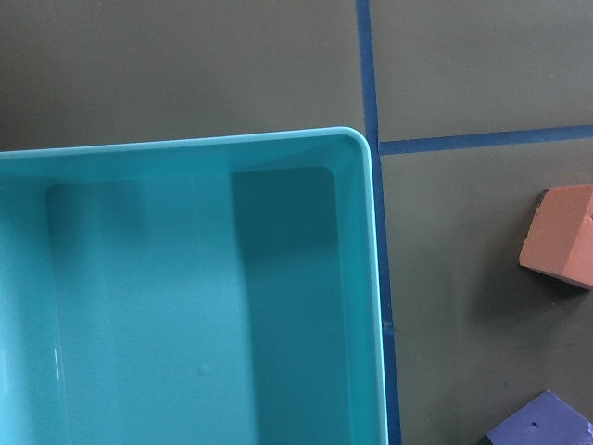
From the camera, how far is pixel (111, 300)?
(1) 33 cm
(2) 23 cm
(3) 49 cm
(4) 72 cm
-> 1
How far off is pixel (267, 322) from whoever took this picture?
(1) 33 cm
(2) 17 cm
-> 1
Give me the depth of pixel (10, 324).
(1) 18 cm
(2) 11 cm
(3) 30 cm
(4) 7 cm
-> 3
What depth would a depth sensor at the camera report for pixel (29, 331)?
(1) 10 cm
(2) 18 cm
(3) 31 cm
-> 3
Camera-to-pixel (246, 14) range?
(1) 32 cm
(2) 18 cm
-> 1
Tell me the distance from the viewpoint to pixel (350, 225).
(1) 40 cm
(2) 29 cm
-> 2
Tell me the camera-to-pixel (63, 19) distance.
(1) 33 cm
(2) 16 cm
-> 1
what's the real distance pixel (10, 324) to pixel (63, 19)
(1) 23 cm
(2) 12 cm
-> 1
